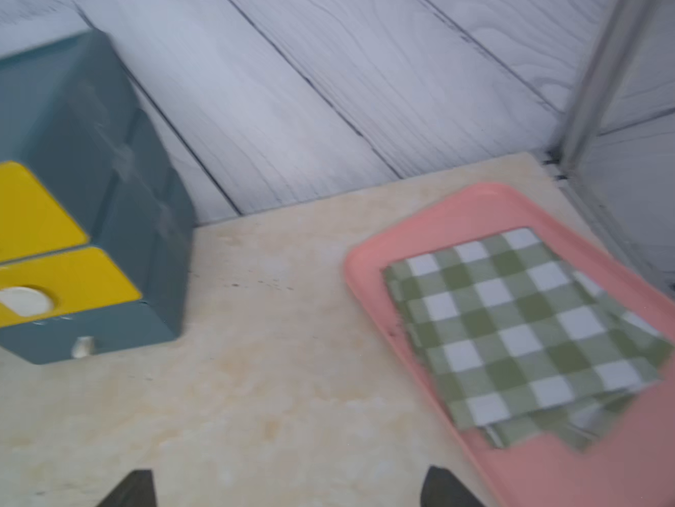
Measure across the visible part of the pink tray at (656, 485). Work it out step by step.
Physical span: about 19.7 cm
Edge pixels: (456, 430), (656, 289)
Apparent span = sqrt((656 - 456)^2 + (430 - 289)^2) = 245 px
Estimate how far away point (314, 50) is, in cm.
35.6
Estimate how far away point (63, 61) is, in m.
0.290
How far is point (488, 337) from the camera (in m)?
0.299
